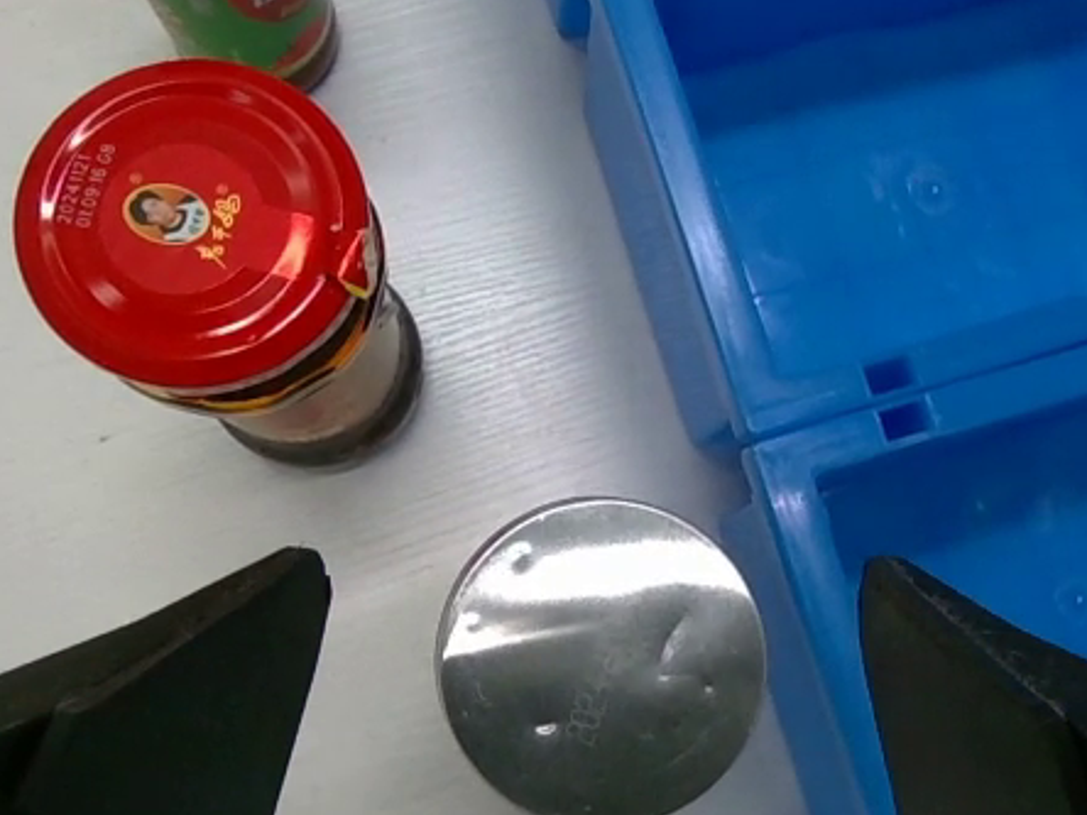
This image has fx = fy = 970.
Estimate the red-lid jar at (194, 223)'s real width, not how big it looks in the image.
2.5 inches
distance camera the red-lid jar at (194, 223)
7.1 inches
